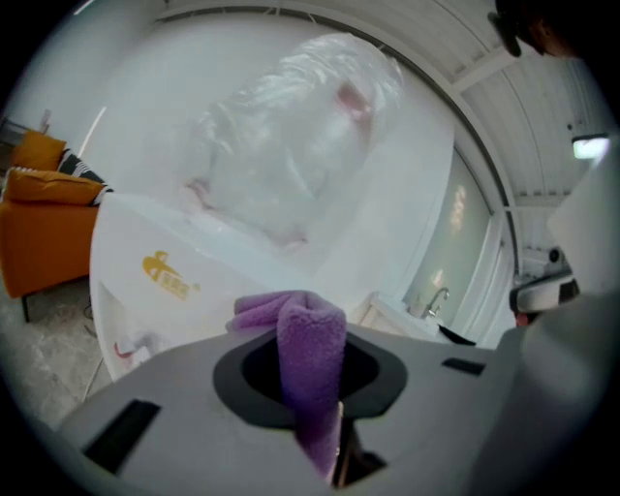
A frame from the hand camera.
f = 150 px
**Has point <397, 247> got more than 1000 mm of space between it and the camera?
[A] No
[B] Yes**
A

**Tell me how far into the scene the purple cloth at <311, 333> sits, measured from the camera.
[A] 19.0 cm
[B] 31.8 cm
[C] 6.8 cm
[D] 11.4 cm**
C

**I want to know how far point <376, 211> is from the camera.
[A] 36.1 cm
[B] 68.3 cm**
B

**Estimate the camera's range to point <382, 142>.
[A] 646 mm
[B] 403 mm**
A

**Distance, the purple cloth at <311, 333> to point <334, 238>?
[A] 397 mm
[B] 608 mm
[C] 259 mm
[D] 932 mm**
B

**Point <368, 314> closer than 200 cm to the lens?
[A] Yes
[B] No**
A

